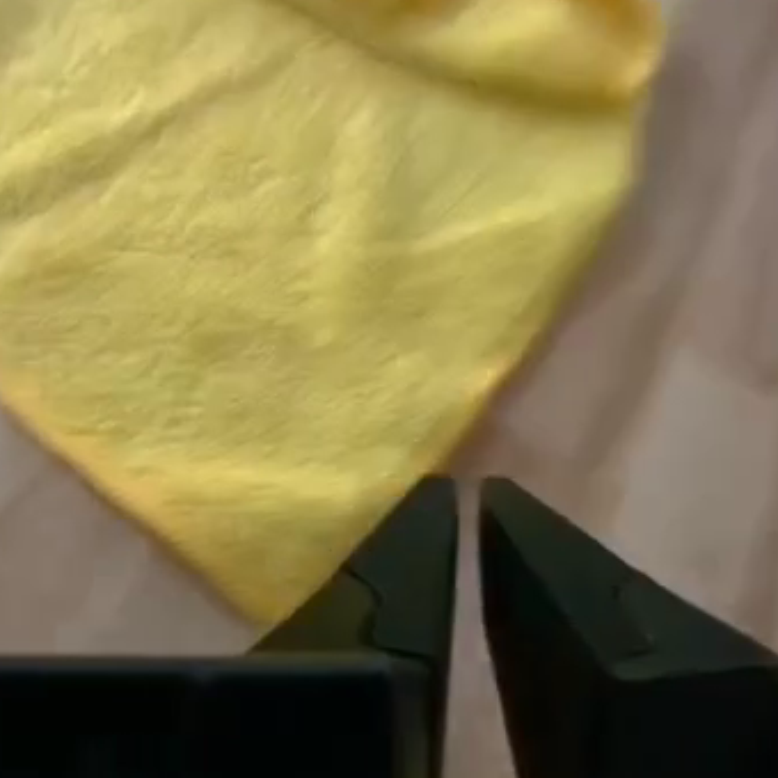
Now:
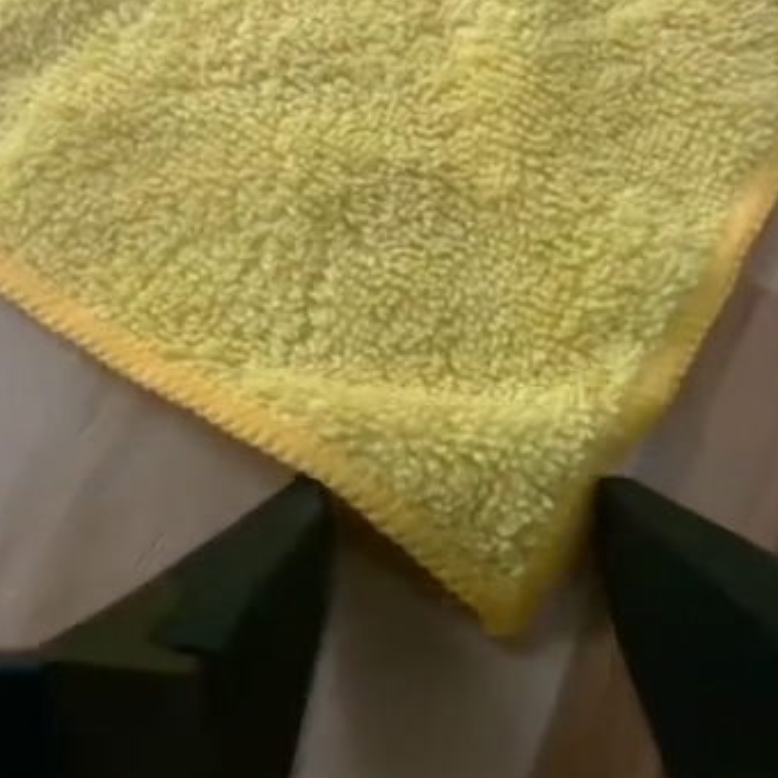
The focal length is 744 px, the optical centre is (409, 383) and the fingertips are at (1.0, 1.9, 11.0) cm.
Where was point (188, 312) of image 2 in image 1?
[97, 399]
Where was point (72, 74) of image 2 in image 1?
[46, 228]
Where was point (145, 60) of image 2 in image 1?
[99, 226]
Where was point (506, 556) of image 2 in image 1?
[280, 585]
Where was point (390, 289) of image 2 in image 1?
[242, 398]
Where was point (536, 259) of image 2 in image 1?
[343, 389]
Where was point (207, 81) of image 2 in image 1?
[139, 246]
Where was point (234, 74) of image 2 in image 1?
[159, 244]
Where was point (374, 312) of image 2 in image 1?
[228, 412]
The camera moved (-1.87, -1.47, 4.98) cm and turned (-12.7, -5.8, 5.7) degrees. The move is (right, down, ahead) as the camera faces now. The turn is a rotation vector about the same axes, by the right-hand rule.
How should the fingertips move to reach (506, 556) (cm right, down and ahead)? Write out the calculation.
Same point in image 1: (280, 585)
Lens distortion: small
Corrected for the turn = (280, 585) rotated by (12.7, 5.8, -5.7) degrees = (371, 422)
Shift in x = 371 − 506 = -135 px
Pixels from centre = 371 − 409 = -38 px
Depth = (focal length × move right − pixels from centre × move ahead) ÷ shift = (744 × (-1.87) − (-38) × 4.98) ÷ (-135) = (-1391.28 − (-189.24)) ÷ (-135) = -1202.04 ÷ (-135) = 8.9 cm
Right of the camera = (x − centre x) × depth ÷ focal length = (506 − 409) × 8.9 ÷ 744 = 1.2 cm
Down from the camera = (y − centre y) × depth ÷ focal length = (556 − 383) × 8.9 ÷ 744 = 2.1 cm
From the fingertips = (right, down, depth) − fingertips = (1.2, 2.1, 8.9) − (1.0, 1.9, 11.0) = (0.2, 0.2, -2.1) cm
Between the fingers? yes
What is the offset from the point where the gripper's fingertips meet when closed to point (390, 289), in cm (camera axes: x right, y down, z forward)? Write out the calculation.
Same point in image 1: (242, 398)
Lens distortion: small
Corrected for the turn = (242, 398) rotated by (12.7, 5.8, -5.7) degrees = (312, 245)
Shift in x = 312 − 390 = -78 px
Pixels from centre = 312 − 409 = -97 px
Depth = (focal length × move right − pixels from centre × move ahead) ÷ shift = (744 × (-1.87) − (-97) × 4.98) ÷ (-78) = (-1391.28 − (-483.06)) ÷ (-78) = -908.22 ÷ (-78) = 11.6 cm
Right of the camera = (x − centre x) × depth ÷ focal length = (390 − 409) × 11.6 ÷ 744 = -0.3 cm
Down from the camera = (y − centre y) × depth ÷ focal length = (289 − 383) × 11.6 ÷ 744 = -1.5 cm
From the fingertips = (right, down, depth) − fingertips = (-0.3, -1.5, 11.6) − (1.0, 1.9, 11.0) = (-1.3, -3.4, 0.6) cm
Between the fingers? no
